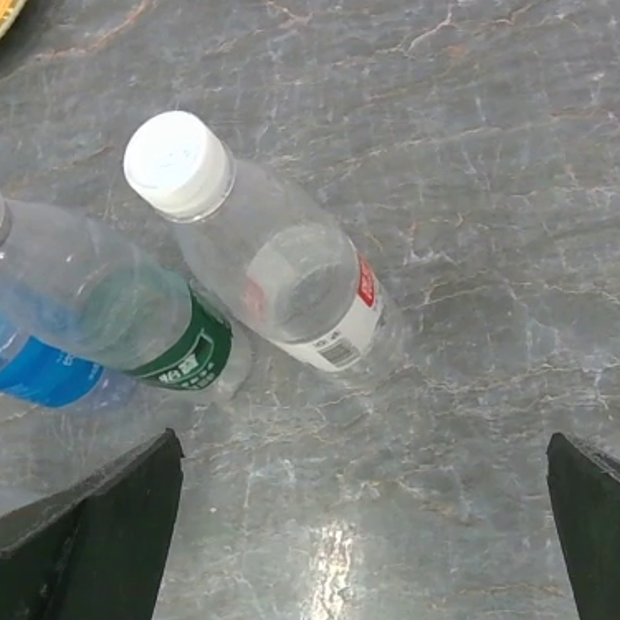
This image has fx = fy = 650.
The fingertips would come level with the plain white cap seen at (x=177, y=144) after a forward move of 112 mm.
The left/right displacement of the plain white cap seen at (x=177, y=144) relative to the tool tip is 62 mm left.
